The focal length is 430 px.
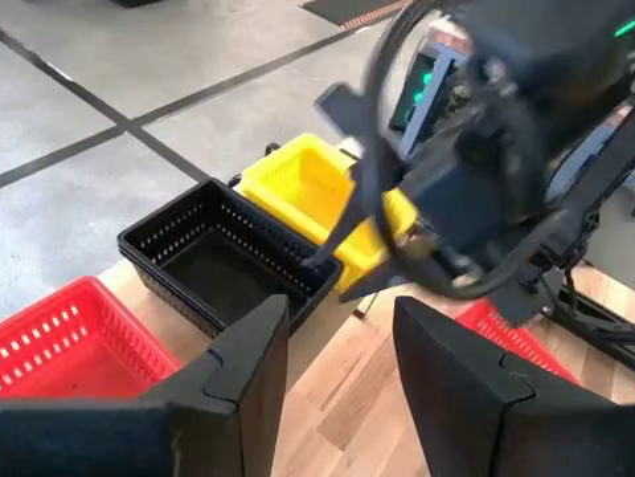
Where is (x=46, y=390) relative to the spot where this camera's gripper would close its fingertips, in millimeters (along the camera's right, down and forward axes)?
(-219, 98, 216)

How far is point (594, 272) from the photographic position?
29.80 inches

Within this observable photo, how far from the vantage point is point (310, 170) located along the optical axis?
1.714 ft

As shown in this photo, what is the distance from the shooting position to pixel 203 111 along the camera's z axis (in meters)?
2.181

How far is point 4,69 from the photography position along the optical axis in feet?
6.687

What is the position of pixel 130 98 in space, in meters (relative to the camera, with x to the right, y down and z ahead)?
(-0.937, -0.697, 2.118)

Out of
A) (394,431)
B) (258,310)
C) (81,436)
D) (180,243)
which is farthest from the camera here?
(394,431)

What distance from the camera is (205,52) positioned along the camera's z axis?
2.599 meters

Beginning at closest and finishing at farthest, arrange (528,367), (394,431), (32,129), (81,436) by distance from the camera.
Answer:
(81,436)
(528,367)
(394,431)
(32,129)

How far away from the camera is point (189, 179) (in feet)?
5.998

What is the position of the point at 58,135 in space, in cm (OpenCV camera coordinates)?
(-112.2, -44.4, 182.5)

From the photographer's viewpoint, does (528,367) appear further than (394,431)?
No

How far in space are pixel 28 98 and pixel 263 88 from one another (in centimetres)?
117.9

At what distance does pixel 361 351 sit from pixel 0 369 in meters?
0.394

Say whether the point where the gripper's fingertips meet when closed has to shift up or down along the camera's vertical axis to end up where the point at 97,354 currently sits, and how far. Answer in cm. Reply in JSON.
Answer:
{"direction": "down", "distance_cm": 7.7}

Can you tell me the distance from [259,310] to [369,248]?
378 millimetres

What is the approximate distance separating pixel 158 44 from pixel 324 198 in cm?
249.8

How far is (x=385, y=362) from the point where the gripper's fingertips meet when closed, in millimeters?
480

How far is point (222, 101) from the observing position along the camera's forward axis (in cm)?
228.7

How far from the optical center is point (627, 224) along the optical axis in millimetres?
2455

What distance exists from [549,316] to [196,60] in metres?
2.430

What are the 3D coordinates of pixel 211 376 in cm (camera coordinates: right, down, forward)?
(-1.6, 2.1, 6.5)

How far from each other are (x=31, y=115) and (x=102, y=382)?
1.990 metres

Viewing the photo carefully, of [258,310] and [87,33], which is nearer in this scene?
[258,310]

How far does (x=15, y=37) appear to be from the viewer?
225.1 cm

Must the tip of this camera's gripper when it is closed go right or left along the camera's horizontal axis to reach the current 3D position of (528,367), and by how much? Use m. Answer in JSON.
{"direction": "right", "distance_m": 0.026}

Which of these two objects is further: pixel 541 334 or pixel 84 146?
pixel 84 146
